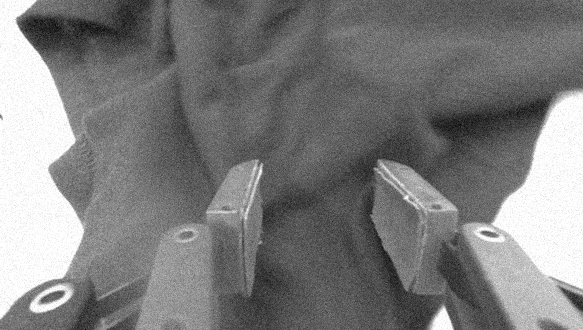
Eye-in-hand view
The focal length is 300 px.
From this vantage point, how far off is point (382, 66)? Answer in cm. 13.6 centimetres
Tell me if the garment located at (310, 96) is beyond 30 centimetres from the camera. no
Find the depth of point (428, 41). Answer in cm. 14.6 centimetres
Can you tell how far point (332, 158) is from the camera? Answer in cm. 11.9 centimetres
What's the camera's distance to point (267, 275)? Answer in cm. 10.8 centimetres
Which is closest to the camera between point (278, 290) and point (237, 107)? point (278, 290)
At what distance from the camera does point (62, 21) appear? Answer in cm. 18.6 centimetres
